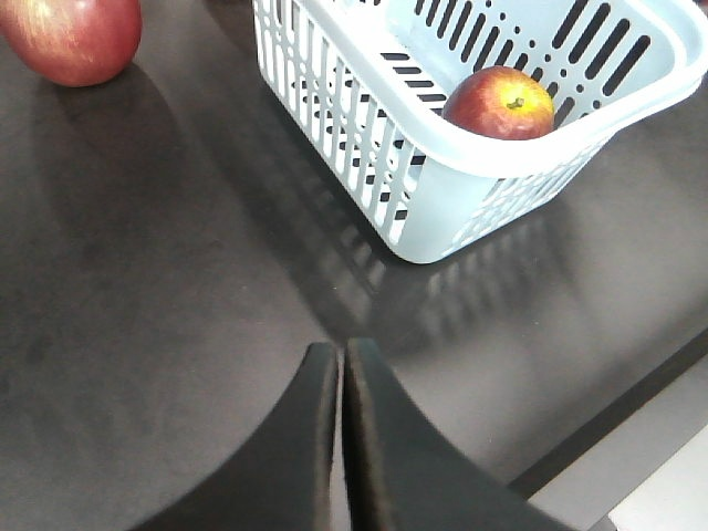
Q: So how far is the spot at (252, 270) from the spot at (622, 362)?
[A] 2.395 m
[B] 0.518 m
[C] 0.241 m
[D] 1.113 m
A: C
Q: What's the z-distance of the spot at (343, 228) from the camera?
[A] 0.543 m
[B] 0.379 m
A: B
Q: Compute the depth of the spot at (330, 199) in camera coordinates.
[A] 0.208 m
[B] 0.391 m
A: B
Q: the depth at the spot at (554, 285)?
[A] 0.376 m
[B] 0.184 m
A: A
